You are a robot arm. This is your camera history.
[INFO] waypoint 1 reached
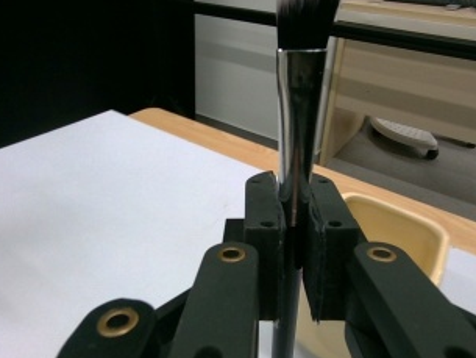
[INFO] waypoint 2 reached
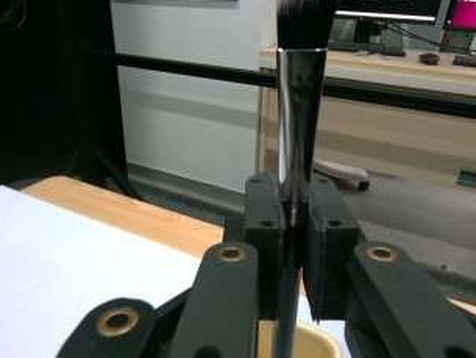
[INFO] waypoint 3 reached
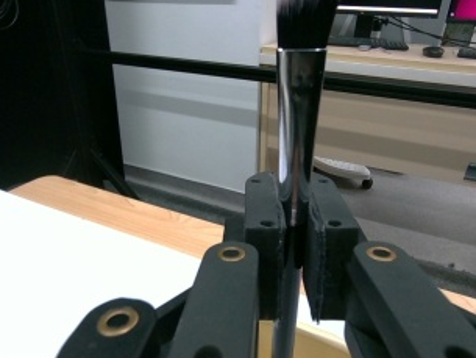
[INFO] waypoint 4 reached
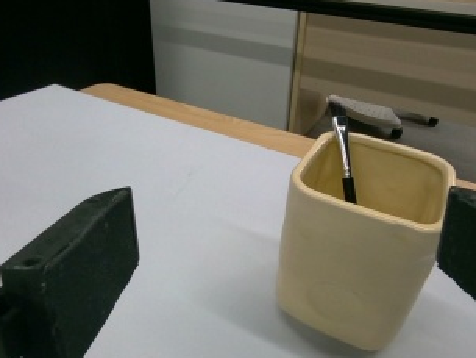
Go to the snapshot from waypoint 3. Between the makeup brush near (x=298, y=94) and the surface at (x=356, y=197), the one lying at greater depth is the surface at (x=356, y=197).
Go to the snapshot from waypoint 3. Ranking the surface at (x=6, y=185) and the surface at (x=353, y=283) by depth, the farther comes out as the surface at (x=6, y=185).
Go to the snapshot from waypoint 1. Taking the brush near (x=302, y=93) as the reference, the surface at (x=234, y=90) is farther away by 170 cm.
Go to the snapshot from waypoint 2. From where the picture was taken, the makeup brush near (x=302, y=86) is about 7 cm away.
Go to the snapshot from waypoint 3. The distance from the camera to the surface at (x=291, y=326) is 10 cm.
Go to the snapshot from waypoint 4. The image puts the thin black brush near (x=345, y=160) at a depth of 21 cm.
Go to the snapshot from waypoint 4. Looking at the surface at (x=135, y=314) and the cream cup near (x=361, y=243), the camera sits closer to the cream cup near (x=361, y=243).
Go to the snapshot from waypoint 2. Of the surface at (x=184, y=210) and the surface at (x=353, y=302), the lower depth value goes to the surface at (x=353, y=302).
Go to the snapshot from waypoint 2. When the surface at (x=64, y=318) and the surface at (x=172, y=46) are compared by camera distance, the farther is the surface at (x=172, y=46).
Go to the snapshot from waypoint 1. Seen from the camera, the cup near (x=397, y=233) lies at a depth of 25 cm.
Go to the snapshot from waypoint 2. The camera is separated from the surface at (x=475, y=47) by 151 cm.
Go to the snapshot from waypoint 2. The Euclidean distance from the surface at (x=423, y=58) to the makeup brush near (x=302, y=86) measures 136 cm.
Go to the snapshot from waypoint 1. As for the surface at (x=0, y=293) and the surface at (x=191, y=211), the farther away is the surface at (x=191, y=211).
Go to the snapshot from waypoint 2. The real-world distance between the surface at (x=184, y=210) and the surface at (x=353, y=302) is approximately 158 cm.
